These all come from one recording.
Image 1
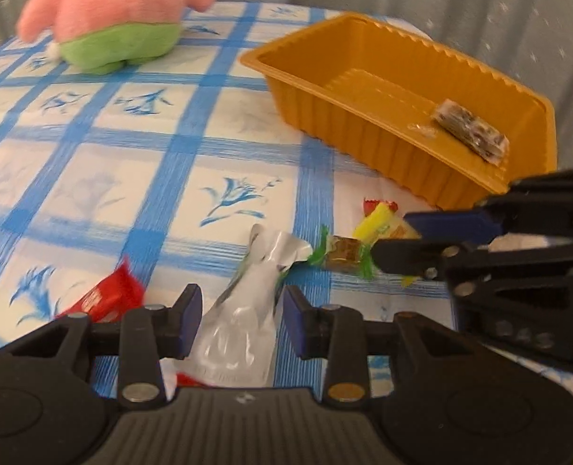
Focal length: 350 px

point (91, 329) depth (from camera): 83 millimeters.
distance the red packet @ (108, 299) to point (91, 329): 99 millimeters.
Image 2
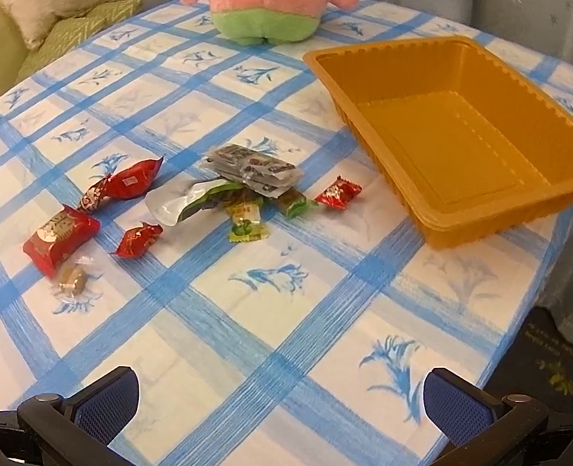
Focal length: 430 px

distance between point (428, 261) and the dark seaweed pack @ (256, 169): 155 millimeters.
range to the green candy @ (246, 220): 353 millimeters.
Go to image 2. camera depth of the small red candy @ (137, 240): 341 millimeters.
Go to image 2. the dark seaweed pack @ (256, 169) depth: 351 millimeters.
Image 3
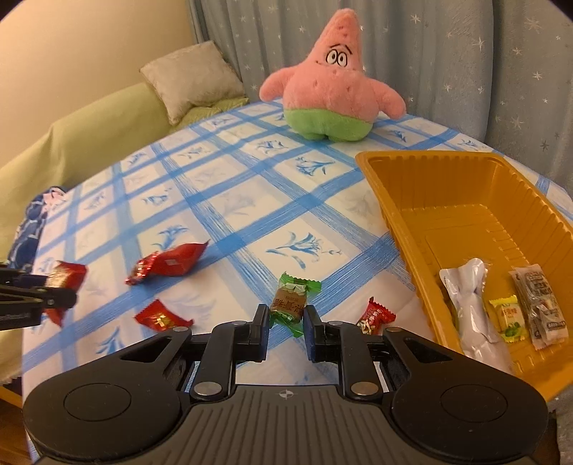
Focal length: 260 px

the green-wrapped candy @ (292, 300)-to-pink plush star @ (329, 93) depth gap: 204 millimeters.
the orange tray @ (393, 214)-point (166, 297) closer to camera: The orange tray @ (393, 214).
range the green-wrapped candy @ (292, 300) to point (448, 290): 139 millimeters.
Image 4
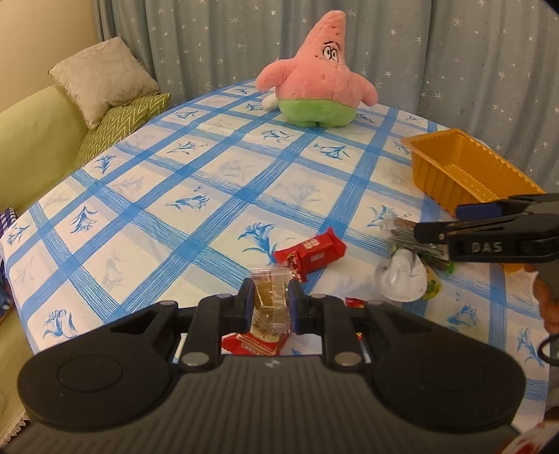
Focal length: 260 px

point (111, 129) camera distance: 822 millimeters.
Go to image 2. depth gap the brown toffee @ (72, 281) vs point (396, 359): 53 millimeters.
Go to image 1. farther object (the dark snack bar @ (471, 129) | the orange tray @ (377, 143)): The dark snack bar.
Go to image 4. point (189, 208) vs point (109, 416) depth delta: 286 millimeters.
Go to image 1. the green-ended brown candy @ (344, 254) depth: 223 millimeters.
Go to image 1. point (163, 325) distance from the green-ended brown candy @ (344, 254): 148 millimeters.
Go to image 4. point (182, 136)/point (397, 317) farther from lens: Point (182, 136).
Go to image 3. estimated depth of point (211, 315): 226 millimeters.
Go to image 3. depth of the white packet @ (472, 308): 163 millimeters.
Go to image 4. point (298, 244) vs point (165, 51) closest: Point (298, 244).
